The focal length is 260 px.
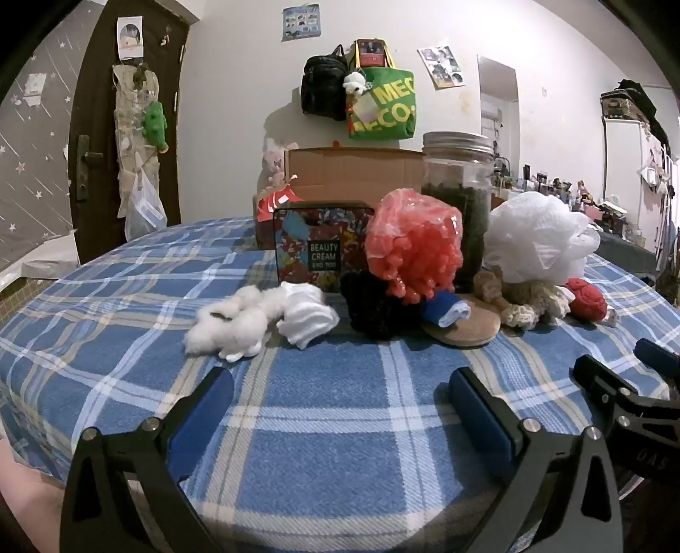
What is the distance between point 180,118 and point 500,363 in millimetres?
1764

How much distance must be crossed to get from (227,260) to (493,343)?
0.253 meters

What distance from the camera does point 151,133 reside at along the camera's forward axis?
79.9 centimetres

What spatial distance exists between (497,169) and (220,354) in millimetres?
1648

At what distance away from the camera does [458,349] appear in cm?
13.4

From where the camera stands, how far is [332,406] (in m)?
0.102

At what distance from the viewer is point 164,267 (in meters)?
0.248

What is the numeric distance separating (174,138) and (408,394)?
168.4 cm

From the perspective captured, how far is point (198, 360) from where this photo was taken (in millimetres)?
121

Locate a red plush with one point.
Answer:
(588, 300)

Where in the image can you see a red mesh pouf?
(414, 251)

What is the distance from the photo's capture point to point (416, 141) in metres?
1.167

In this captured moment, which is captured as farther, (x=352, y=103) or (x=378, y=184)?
(x=352, y=103)

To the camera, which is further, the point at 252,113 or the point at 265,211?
the point at 252,113

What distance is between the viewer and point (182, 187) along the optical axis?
1254 mm

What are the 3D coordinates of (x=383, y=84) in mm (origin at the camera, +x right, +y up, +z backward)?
(192, 939, -873)

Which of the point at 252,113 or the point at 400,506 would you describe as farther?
the point at 252,113

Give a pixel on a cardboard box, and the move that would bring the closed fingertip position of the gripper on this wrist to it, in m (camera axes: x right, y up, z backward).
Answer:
(352,170), offset (0.025, 0.284, -0.348)

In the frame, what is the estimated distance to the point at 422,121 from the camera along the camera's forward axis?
110.9 centimetres

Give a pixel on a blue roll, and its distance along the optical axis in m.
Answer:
(446, 308), 0.129 m

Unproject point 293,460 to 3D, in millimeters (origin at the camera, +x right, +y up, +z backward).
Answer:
(-17, -58, -78)

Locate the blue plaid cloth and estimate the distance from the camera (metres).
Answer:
(331, 425), 0.092 metres

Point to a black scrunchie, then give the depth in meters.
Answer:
(374, 306), 0.134 meters
